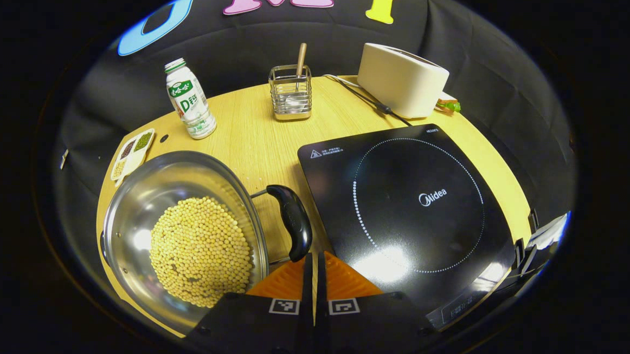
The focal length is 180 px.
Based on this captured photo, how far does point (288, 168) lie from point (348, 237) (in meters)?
0.155

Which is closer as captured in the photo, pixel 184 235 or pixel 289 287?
pixel 289 287

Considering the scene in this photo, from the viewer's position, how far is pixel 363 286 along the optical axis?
81 mm

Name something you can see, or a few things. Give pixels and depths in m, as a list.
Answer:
- wooden table [249,134]: 0.310 m
- black cooktop [412,216]: 0.161 m

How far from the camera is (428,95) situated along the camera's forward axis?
0.255 metres

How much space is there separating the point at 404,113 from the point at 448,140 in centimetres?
12.7

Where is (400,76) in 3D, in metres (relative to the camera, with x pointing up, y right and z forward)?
(0.240, 0.181, 0.275)

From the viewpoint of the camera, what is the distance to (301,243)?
4.75 inches

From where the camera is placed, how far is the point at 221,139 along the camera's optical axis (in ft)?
0.993

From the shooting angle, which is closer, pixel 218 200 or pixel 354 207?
pixel 354 207

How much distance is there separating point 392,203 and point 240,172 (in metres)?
0.222

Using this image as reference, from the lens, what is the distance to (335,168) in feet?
0.641

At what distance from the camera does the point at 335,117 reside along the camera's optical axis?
0.345m

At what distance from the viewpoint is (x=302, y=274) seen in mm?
99

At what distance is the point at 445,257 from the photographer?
13.0 centimetres

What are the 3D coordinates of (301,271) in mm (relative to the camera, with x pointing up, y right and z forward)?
(-74, -9, 103)

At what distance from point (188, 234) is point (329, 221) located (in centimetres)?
19.0

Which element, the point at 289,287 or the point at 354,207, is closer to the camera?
the point at 289,287
